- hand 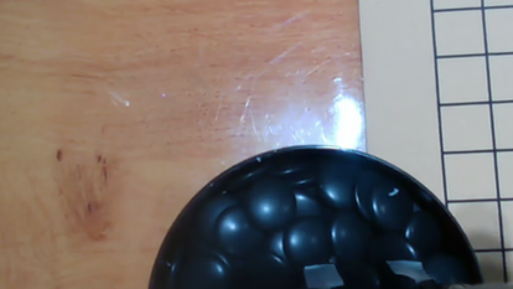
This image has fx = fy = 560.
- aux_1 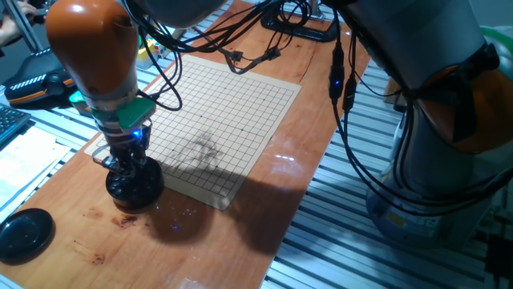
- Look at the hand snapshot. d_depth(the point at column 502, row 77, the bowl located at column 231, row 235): 0.035m
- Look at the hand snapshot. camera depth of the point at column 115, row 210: 0.267m
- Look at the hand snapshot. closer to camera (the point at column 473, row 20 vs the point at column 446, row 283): the point at column 446, row 283
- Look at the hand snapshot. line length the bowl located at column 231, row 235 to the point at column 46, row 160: 0.104m
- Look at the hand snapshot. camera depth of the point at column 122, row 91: 0.273m
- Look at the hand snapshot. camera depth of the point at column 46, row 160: 0.271m
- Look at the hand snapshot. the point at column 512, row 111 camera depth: 0.261m
